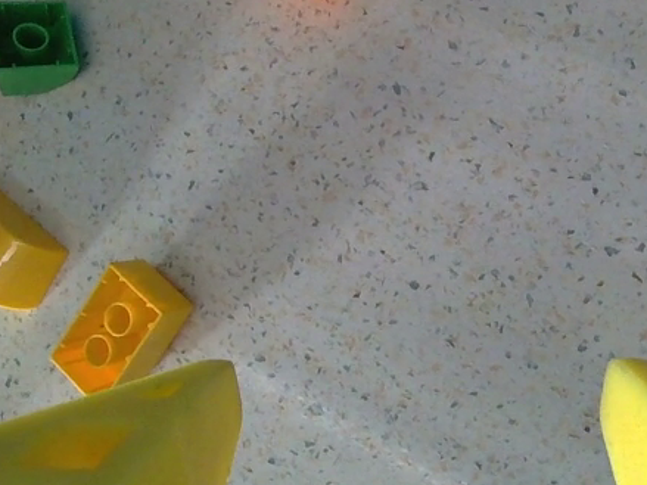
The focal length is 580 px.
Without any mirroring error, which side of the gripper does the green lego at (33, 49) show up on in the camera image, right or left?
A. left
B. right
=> A
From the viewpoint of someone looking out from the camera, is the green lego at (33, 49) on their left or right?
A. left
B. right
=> A
